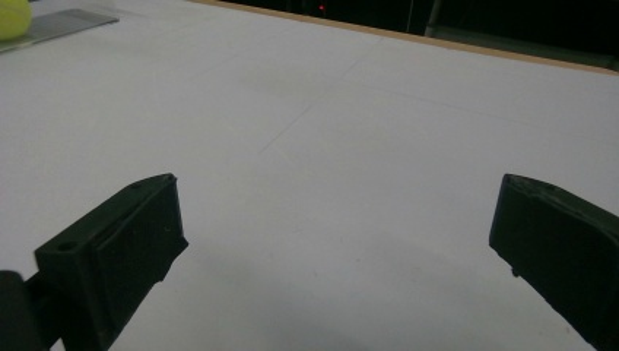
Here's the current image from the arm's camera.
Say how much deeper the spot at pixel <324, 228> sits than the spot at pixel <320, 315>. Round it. The front-to-back separation from the spot at pixel <320, 315> back to the spot at pixel <324, 228> is 0.03 m.
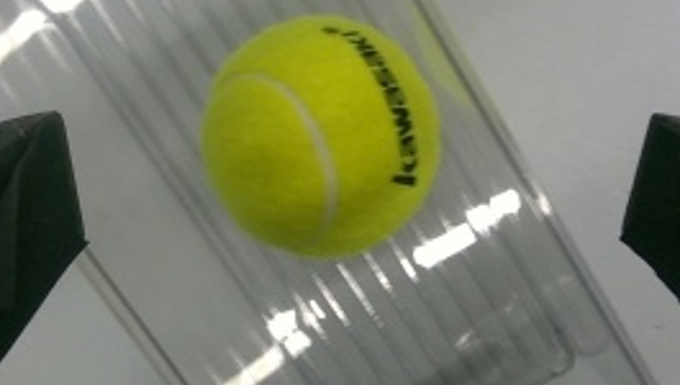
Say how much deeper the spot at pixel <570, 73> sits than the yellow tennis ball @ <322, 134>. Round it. The front-to-back separation from the yellow tennis ball @ <322, 134> back to the spot at pixel <570, 73> is 0.07 m.
